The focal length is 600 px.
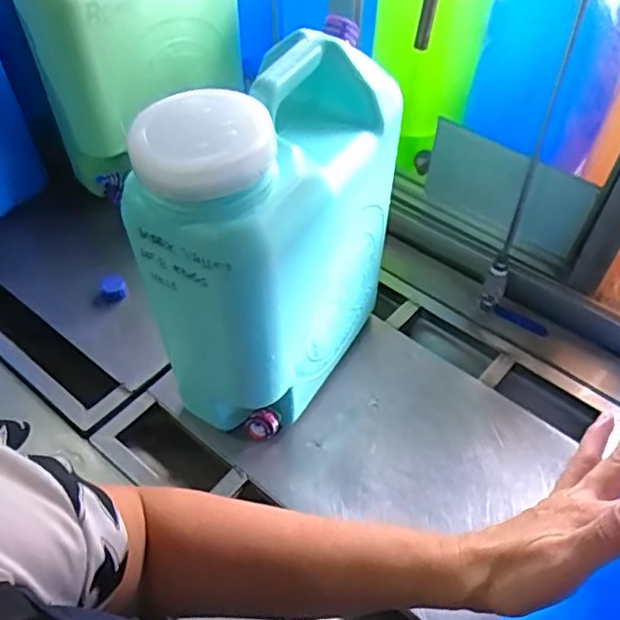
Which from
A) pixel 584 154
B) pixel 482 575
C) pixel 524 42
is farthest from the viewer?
pixel 584 154

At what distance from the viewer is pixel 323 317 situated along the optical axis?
699 millimetres

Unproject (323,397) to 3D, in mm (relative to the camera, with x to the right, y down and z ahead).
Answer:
(19, 127, 854)

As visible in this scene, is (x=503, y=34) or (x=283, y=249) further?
(x=503, y=34)

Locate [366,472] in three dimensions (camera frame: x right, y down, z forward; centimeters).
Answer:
(7.7, 22.4, 79.9)

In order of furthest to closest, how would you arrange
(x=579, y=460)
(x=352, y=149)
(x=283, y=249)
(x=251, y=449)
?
(x=251, y=449)
(x=352, y=149)
(x=283, y=249)
(x=579, y=460)

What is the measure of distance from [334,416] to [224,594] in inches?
20.16

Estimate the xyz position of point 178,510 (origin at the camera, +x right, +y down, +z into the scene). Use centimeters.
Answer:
(-8.0, 12.2, 35.1)

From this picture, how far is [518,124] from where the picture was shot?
0.99 meters

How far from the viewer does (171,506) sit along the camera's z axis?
35.4cm

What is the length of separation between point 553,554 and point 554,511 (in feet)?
0.14

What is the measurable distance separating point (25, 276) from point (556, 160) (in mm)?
953

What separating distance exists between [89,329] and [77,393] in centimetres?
13.4

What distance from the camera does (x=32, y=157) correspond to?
3.636ft

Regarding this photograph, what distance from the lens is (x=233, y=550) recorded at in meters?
0.33

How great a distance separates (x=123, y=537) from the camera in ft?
1.00

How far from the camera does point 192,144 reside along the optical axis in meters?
0.51

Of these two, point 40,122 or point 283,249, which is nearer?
point 283,249

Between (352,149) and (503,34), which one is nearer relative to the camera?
(352,149)

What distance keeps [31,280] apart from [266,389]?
0.65 m

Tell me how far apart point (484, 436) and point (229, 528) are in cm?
57.0

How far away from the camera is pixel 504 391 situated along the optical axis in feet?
2.92

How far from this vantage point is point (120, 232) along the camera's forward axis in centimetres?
111.8
